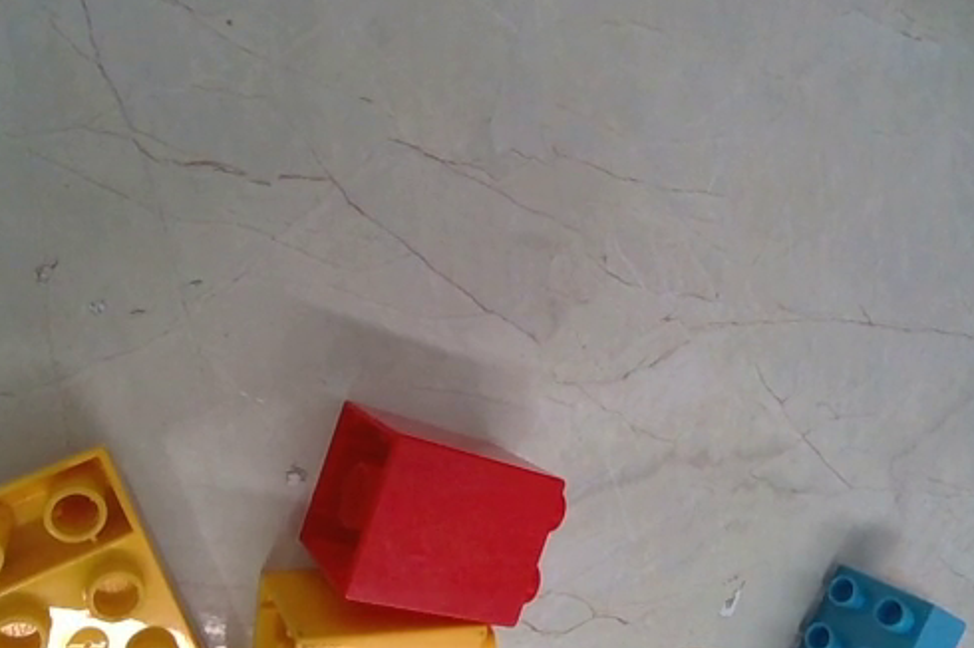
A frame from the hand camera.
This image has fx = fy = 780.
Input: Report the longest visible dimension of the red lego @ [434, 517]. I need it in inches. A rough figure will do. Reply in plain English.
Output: The longest side of the red lego @ [434, 517] is approximately 2 in.
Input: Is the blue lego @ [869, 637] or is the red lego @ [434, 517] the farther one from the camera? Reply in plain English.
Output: Of the blue lego @ [869, 637] and the red lego @ [434, 517], the one sitting further away is the blue lego.
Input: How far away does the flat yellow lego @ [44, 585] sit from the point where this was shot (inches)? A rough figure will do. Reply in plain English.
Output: The camera is separated from the flat yellow lego @ [44, 585] by 5 in.
